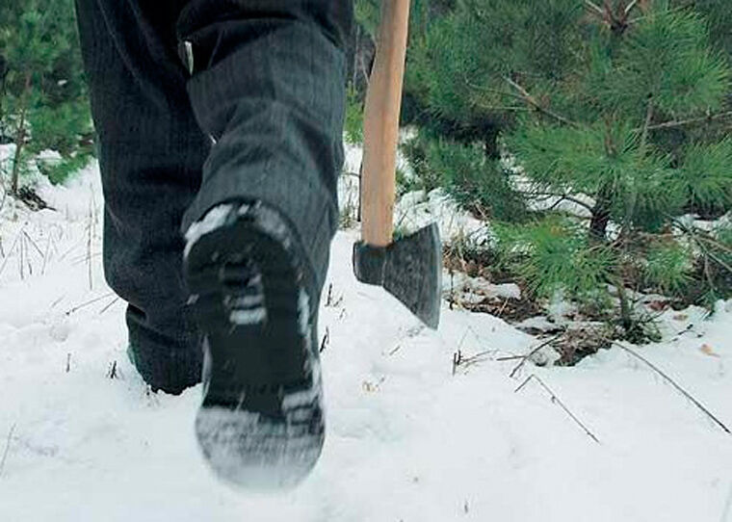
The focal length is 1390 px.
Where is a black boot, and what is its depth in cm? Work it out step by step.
Position in the image: (255, 345)
Endpoints: (242, 202), (271, 485)
Size in pixels = sqrt((271 - 242)**2 + (485 - 202)**2) = 284 px
True size ~ 27.4 cm
Distance = focal length * true size / size in pixels = 1390 * 27.4 / 284 = 134.1 cm
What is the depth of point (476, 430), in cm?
191.0
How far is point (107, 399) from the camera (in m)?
1.92
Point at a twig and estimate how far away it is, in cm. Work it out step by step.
Position in the image: (559, 404)
Endpoints: (527, 378), (599, 441)
Size in pixels = sqrt((599 - 527)**2 + (441 - 378)**2) = 96 px
True size ~ 14.4 cm
Distance = focal length * true size / size in pixels = 1390 * 14.4 / 96 = 208.5 cm
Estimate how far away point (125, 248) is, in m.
1.89
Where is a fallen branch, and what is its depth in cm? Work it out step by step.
Position in the image: (674, 385)
Endpoints: (612, 341), (731, 431)
Size in pixels = sqrt((731 - 612)**2 + (431 - 341)**2) = 149 px
True size ~ 22.9 cm
Distance = focal length * true size / size in pixels = 1390 * 22.9 / 149 = 213.6 cm
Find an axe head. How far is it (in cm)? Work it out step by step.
Position in the image: (406, 271)
Endpoints: (359, 242), (440, 296)
Size in pixels = sqrt((440 - 359)**2 + (296 - 242)**2) = 97 px
True size ~ 13.1 cm
Distance = focal length * true size / size in pixels = 1390 * 13.1 / 97 = 187.7 cm
